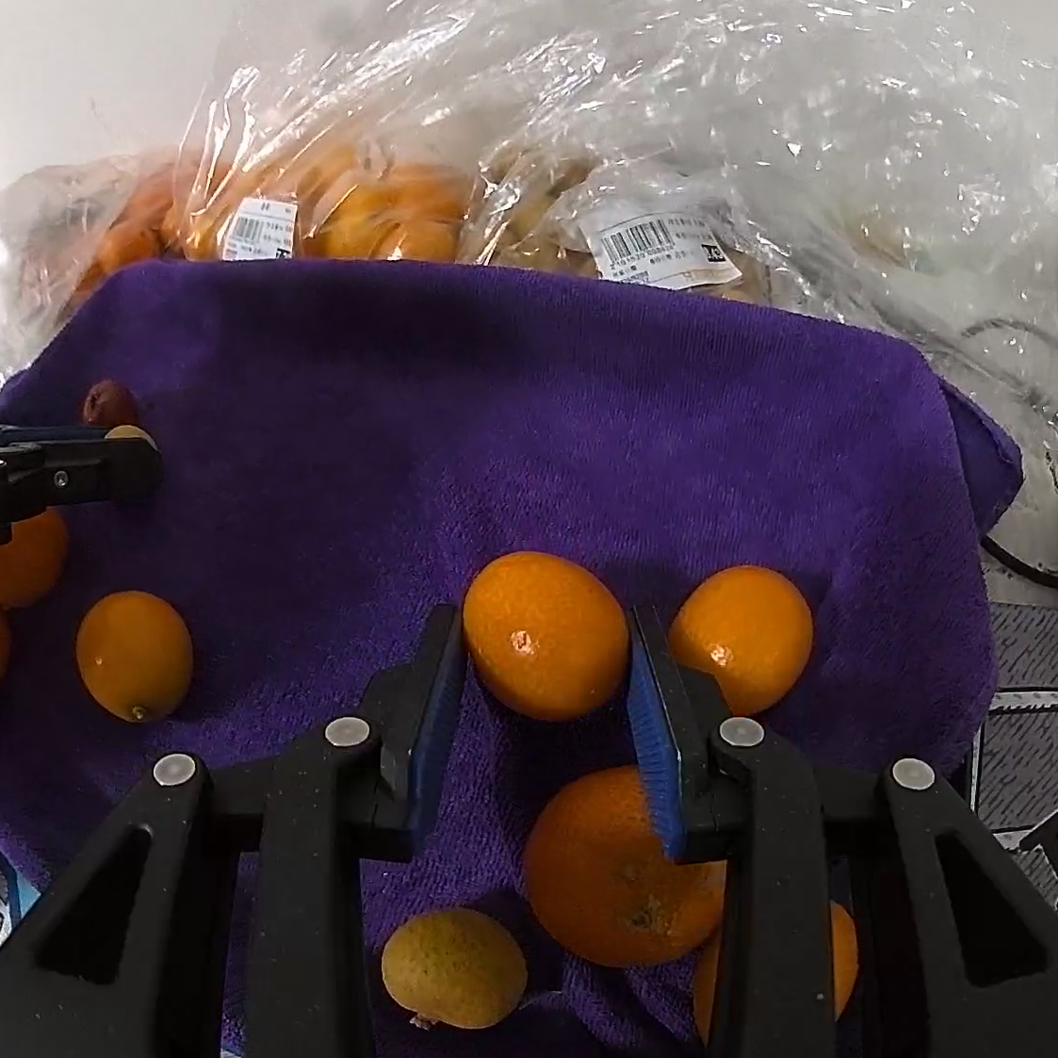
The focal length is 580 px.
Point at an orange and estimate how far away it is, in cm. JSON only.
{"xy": [543, 636], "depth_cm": 10.4}
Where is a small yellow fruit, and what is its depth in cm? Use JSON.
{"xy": [453, 967], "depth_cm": 7.5}
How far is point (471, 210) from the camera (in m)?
0.227
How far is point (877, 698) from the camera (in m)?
0.107
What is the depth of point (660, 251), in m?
0.184
